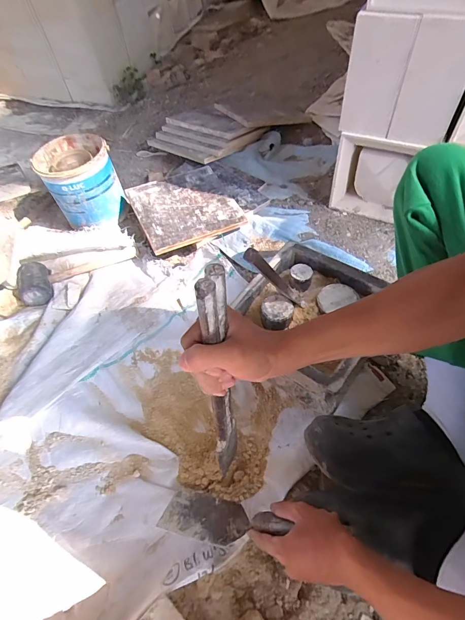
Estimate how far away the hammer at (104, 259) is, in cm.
83.3
